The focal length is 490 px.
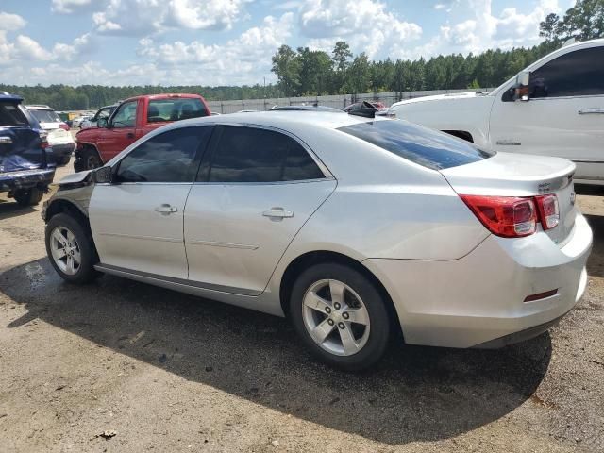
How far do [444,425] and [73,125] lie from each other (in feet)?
212

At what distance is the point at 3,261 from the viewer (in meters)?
5.71

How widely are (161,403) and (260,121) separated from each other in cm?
194

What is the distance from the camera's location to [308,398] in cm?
282

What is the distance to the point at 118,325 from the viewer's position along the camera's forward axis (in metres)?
3.88

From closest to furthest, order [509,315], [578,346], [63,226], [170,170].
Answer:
1. [509,315]
2. [578,346]
3. [170,170]
4. [63,226]

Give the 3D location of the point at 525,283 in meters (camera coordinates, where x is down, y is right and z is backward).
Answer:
(0.29, 1.13, -2.47)

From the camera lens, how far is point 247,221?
3.21 metres

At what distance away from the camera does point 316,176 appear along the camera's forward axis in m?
3.04

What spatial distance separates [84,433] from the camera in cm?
262

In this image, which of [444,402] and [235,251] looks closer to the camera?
[444,402]

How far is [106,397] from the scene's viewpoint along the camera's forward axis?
9.57 feet

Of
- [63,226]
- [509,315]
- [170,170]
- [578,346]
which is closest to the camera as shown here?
[509,315]

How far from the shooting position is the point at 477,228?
8.19 feet

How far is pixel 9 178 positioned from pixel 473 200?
767 cm

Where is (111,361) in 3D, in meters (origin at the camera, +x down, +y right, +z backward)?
(0.92, -1.29, -3.32)

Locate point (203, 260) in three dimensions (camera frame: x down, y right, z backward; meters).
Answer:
(0.25, -0.71, -3.54)

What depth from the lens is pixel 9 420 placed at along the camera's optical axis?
2.76 m

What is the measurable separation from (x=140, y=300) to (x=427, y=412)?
108 inches

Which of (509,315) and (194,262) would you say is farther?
(194,262)

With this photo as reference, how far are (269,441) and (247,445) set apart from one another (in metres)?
0.11

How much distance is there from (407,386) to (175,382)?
1414 mm
